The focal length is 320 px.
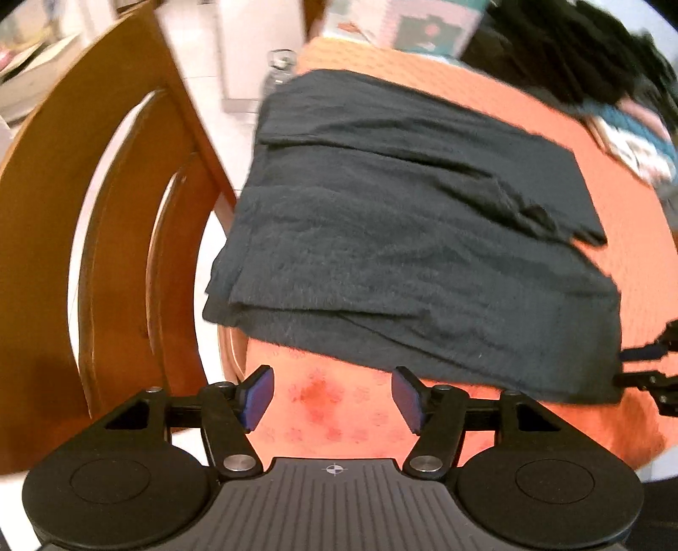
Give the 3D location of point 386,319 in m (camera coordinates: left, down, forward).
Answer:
(-0.033, 0.020, 0.217)

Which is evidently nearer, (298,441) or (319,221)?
(298,441)

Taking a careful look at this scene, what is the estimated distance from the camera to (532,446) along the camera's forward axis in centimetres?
5.9

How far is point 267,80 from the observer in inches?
39.97

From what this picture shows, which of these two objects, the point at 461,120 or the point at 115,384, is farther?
the point at 461,120

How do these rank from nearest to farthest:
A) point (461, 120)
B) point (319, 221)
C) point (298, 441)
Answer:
1. point (298, 441)
2. point (319, 221)
3. point (461, 120)

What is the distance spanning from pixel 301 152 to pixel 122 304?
0.217m

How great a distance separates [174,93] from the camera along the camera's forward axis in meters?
0.280

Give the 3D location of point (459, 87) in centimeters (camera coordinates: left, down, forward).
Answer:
(-17.2, -28.7, 35.7)

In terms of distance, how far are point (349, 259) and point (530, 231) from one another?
182 millimetres

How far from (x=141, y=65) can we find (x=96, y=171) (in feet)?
0.427

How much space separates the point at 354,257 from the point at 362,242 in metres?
0.013

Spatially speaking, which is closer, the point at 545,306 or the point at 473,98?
the point at 545,306

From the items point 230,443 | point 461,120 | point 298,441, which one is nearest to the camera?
point 230,443

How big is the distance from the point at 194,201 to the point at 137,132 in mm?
152

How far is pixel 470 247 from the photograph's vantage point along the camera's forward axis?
9.55 inches

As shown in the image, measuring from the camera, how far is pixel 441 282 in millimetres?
233

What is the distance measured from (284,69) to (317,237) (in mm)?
1092

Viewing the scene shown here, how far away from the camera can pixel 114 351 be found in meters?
0.227

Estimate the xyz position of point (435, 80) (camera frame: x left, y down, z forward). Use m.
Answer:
(-0.133, -0.287, 0.349)

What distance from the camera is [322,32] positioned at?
1.169ft

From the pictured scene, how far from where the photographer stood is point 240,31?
2.781 feet

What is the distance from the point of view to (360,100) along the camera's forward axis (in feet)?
0.945
